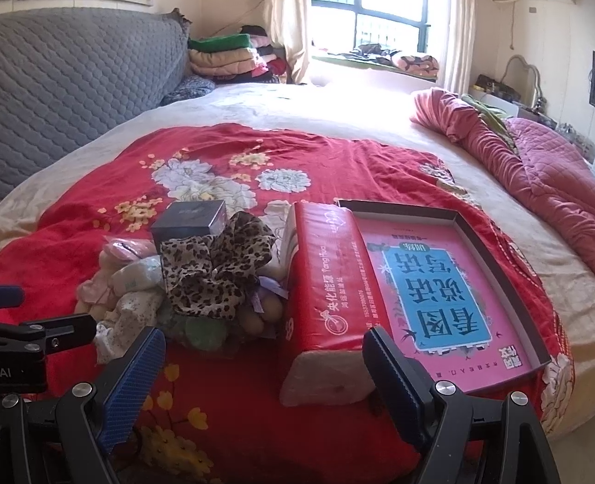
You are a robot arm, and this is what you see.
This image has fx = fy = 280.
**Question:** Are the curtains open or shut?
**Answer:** The curtains are open.

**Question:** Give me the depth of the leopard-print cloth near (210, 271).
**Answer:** around 22.1 centimetres

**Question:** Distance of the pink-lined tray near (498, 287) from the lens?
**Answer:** around 32.4 centimetres

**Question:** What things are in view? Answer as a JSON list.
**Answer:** ["bed", "grey headboard", "red floral blanket", "small dark box", "leopard-print cloth", "red tissue pack", "pink and blue box with Chinese text", "pink quilt", "stack of folded textiles", "window", "curtains", "mirror", "black gripper"]

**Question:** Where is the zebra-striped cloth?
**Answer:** The patterned cloth is leopard print, not zebra-striped, and it lies on the pile to the left of the red pack.

